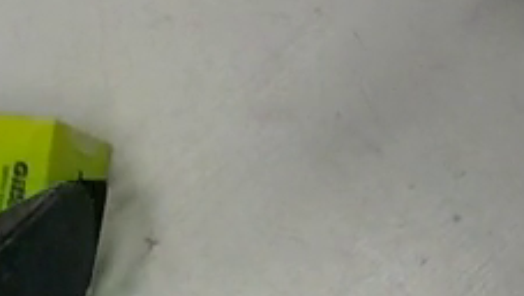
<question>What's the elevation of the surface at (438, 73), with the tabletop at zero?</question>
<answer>0 millimeters</answer>
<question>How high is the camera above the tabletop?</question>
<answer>402 millimeters</answer>
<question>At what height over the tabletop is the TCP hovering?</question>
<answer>258 millimeters</answer>
